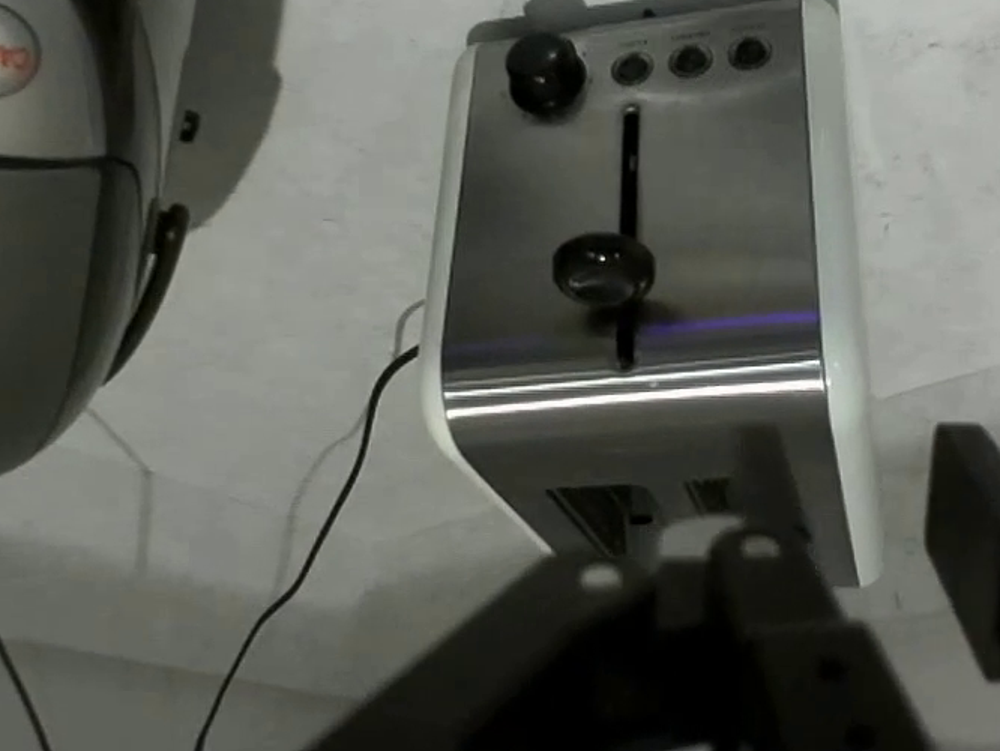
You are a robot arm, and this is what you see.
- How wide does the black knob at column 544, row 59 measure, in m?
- 0.029 m
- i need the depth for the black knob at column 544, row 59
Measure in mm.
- 400 mm
